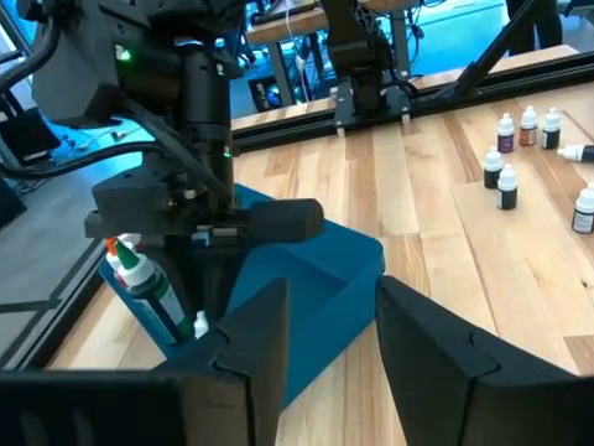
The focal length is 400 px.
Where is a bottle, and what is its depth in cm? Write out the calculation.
Location: (588, 202)
Opposite edges: (582, 233), (592, 182)
Span in pixels = sqrt((592 - 582)**2 + (233 - 182)**2) = 52 px
Real span ~ 4.8 cm
Depth = focal length * real span / span in pixels = 400 * 4.8 / 52 = 36.9 cm
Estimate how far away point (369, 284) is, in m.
0.324
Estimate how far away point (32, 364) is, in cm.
41.1
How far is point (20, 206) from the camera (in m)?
3.220
